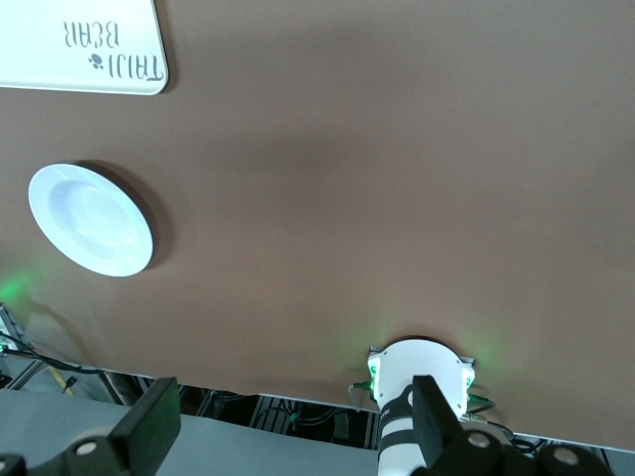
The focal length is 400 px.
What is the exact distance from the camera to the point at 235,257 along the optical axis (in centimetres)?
67.0

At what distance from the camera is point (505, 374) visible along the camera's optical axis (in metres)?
0.680

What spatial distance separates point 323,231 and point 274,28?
27.9 cm

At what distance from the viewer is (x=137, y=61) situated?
0.511 metres

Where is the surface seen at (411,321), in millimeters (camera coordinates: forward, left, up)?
(661, -157, -141)

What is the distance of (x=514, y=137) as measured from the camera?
459 millimetres

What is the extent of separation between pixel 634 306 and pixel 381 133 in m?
0.435

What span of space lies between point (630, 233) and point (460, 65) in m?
0.308

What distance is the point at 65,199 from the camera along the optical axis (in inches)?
26.08

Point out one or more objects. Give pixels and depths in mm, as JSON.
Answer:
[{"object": "plate", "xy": [91, 217], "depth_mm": 682}]

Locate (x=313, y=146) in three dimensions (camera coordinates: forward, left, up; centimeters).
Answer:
(52.5, 0.5, 12.0)

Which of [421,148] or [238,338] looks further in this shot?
[238,338]

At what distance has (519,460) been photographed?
0.103 meters

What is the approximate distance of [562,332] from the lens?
23.63 inches

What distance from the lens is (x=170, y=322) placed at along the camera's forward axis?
32.04 inches

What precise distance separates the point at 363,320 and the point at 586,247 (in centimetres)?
35.0

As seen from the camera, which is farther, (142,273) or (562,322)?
(142,273)
